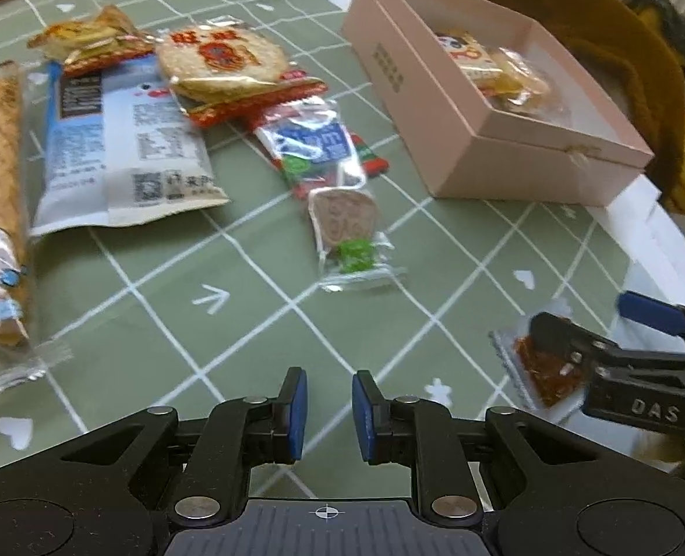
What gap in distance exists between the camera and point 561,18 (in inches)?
24.04

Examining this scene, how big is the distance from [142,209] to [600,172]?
11.83 inches

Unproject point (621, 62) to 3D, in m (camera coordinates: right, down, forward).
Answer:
(0.468, -0.357, 0.550)

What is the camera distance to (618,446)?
0.668 feet

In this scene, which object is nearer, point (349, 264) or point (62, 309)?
point (62, 309)

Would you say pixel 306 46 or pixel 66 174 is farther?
pixel 306 46

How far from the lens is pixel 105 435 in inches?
3.02

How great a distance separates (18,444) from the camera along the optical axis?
0.119 m

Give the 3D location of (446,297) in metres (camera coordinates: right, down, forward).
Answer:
(0.053, 0.010, 0.218)

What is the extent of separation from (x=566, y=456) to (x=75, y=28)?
305mm

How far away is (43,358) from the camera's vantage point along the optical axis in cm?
13.9

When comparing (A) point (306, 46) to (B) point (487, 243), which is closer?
(B) point (487, 243)

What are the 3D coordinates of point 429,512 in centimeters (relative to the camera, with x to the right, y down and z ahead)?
(1.4, 3.7, 6.1)

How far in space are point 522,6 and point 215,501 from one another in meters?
0.853

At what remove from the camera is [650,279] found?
0.999 ft

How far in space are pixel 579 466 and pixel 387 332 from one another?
0.434 feet

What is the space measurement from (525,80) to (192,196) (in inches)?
11.69

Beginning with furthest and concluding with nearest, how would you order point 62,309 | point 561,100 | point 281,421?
point 561,100 → point 62,309 → point 281,421

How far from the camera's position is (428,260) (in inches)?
8.88

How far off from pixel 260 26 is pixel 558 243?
278mm

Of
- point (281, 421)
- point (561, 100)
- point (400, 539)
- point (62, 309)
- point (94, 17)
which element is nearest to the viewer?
point (400, 539)

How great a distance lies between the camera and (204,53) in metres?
0.216

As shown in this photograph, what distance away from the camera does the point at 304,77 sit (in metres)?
0.226
